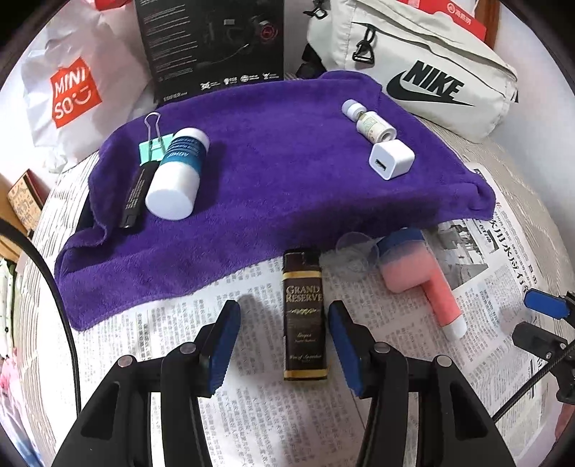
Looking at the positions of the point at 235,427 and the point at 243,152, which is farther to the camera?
the point at 243,152

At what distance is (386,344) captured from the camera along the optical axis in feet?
0.246

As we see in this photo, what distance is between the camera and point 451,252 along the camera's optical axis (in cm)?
14.2

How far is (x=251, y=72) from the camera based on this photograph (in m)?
0.261

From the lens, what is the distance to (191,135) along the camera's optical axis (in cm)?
15.0

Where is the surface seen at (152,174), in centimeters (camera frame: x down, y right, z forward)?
(-6.8, -11.9, 16.6)

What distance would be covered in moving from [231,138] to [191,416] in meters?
0.222

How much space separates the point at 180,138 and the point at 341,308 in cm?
16.9

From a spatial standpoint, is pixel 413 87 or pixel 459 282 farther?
pixel 413 87

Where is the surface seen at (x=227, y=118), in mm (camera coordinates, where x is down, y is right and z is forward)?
(-150, -65, 215)

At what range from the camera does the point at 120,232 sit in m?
0.141

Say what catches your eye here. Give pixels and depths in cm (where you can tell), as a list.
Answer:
- clear small cup (353, 252)
- black stick (135, 196): 15.1 cm
- white Nike bag (423, 68)
- white charger cube (391, 159): 15.1 cm
- small vial (369, 120): 17.7 cm
- purple towel (273, 180): 16.7 cm

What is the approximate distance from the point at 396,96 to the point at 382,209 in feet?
0.825

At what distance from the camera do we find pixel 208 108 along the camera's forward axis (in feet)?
0.676

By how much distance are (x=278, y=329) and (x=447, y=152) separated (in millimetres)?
211

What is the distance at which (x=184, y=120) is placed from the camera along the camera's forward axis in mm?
205

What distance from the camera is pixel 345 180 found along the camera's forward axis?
168 millimetres

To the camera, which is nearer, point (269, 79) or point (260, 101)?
point (260, 101)
